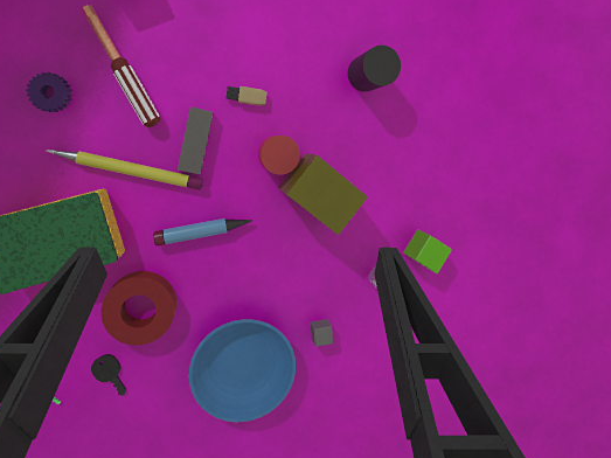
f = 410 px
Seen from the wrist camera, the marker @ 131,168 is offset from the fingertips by 5.4 in to the left.
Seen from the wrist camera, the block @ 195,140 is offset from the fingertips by 3.1 in to the left.
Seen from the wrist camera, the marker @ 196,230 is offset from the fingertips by 3.1 in to the left.
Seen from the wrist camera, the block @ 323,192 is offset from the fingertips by 1.7 in to the right.
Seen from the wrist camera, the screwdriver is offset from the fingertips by 5.5 in to the left.
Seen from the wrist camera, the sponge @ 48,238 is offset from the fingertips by 7.8 in to the left.
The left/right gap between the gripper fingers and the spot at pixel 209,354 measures 2.7 in to the left.
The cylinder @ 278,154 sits 10.9 in from the gripper's fingertips.
